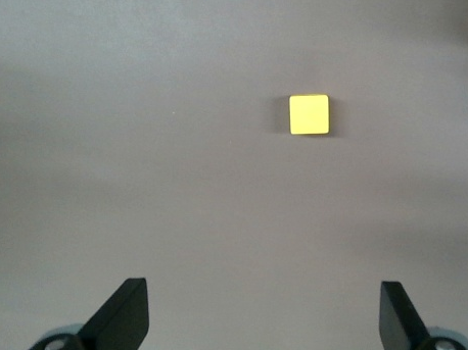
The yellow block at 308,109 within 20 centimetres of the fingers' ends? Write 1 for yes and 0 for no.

0

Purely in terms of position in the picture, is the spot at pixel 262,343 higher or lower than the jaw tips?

lower

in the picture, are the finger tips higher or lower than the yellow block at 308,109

lower

